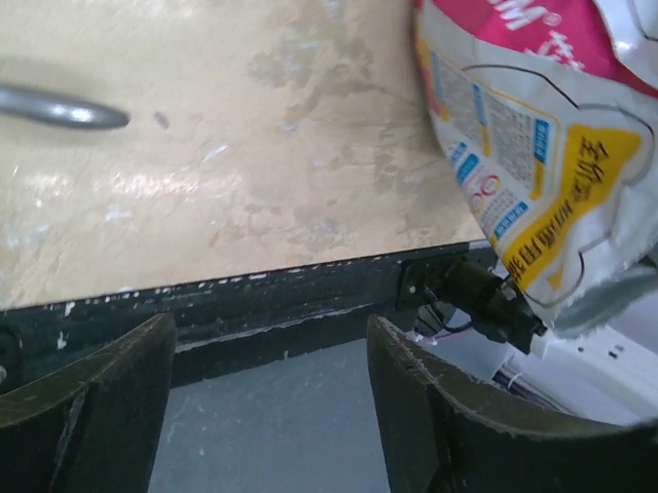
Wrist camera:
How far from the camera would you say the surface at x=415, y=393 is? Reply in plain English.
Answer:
Measured from the camera, the surface at x=415, y=393 is 9.1 centimeters away.
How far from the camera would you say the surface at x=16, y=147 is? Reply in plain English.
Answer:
Measured from the camera, the surface at x=16, y=147 is 26.9 centimeters away.
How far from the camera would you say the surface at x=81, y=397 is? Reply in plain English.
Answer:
Measured from the camera, the surface at x=81, y=397 is 7.6 centimeters away.
